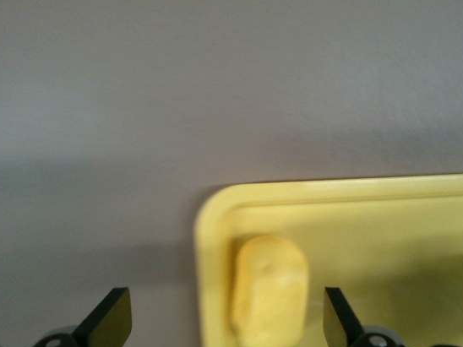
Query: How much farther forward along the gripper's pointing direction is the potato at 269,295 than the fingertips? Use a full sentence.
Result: Projected onto the approach axis, the distance from the fingertips to the potato at 269,295 comes to 8.1 cm.
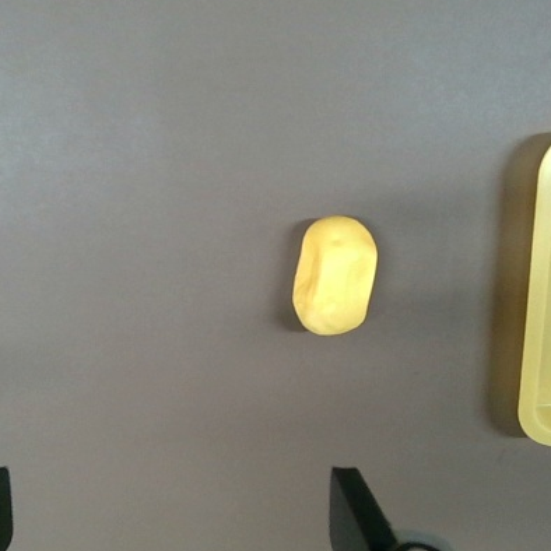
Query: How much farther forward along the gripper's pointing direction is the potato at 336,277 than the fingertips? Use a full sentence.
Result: Projected onto the approach axis, the distance from the fingertips to the potato at 336,277 comes to 25.9 cm.
